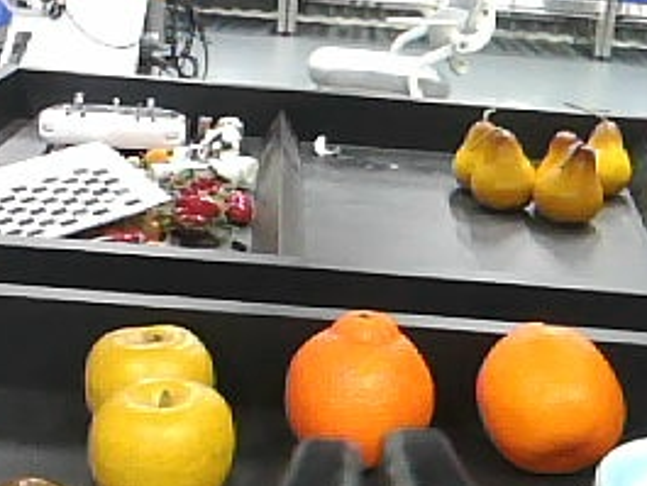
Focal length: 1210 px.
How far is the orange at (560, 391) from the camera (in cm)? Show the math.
Real size ≈ 8.6 cm
Opposite edges: (492, 437), (606, 361)
Apparent size = √((606 − 492)² + (437 − 361)²) = 137 px
Distance = focal length × real size ÷ apparent size = 1210 × 8.6 ÷ 137 = 76.0 cm
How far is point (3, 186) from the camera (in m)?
1.164
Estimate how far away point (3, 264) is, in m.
0.905
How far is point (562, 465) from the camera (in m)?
0.754
